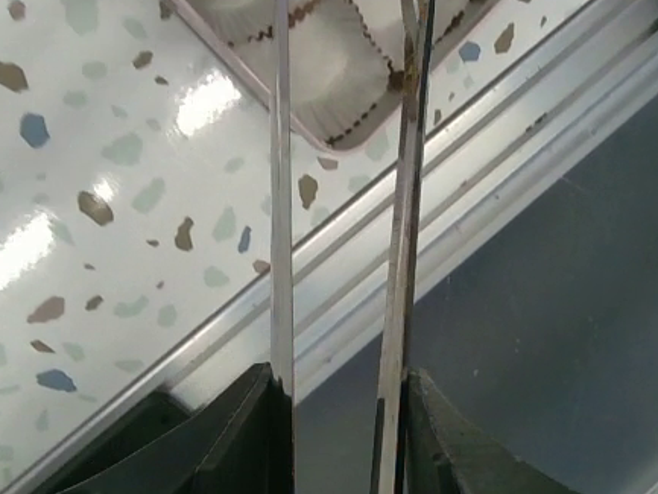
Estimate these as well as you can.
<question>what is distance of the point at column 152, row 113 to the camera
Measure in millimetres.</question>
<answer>About 305 millimetres.</answer>
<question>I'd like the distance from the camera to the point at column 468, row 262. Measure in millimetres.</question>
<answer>About 408 millimetres.</answer>
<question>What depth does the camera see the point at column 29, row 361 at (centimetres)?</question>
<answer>About 32.7 centimetres.</answer>
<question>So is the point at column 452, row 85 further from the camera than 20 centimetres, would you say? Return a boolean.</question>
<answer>True</answer>
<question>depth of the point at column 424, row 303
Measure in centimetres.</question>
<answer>About 40.7 centimetres.</answer>
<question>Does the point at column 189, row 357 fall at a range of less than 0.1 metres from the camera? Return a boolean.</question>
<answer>False</answer>
